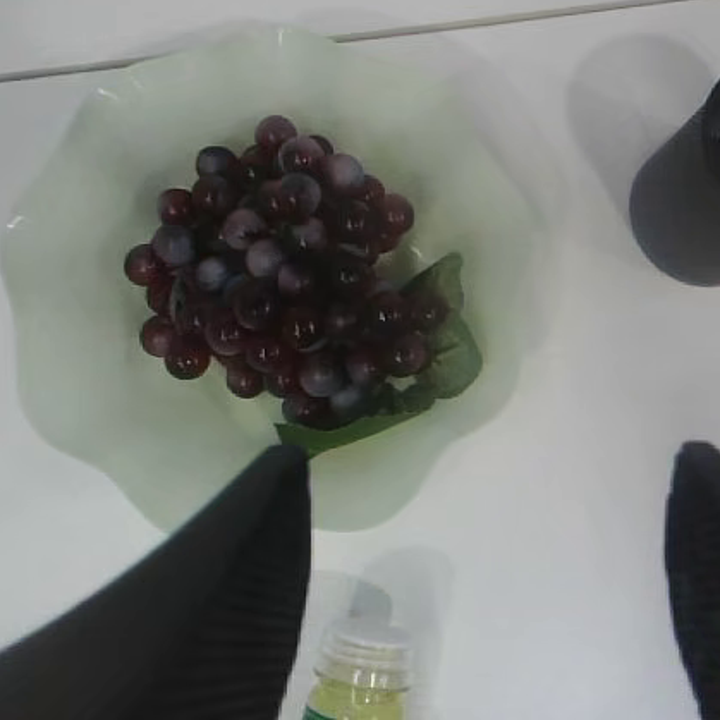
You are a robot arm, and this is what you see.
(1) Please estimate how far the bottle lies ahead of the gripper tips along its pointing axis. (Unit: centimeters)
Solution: 15.9 centimetres
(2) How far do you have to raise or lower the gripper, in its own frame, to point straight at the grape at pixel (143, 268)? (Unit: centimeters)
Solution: 5.4 centimetres down
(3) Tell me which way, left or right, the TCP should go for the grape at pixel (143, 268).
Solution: Left
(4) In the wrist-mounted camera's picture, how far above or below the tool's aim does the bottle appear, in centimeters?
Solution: 19.3 centimetres down
